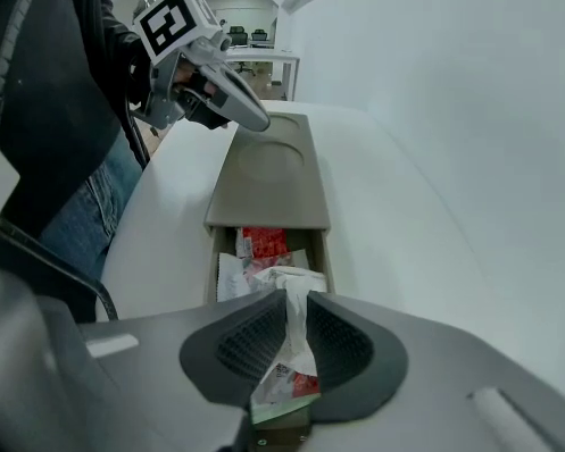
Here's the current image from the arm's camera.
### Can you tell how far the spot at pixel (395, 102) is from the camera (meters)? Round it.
0.35 meters

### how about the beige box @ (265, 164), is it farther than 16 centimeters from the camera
yep

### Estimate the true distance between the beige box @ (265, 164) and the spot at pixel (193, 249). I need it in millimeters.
137 millimeters

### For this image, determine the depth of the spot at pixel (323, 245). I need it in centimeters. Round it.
16 centimeters

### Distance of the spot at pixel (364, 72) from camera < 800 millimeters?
yep

